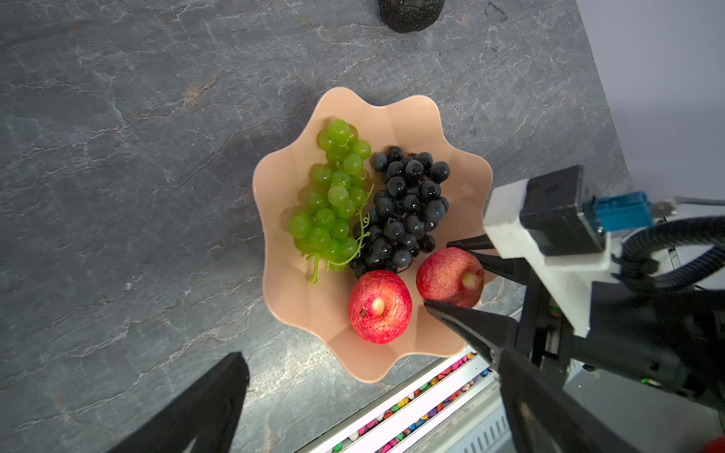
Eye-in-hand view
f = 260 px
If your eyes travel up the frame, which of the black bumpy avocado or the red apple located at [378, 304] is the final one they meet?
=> the black bumpy avocado
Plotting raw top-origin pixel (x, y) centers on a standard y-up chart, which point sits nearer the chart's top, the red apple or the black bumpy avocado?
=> the red apple
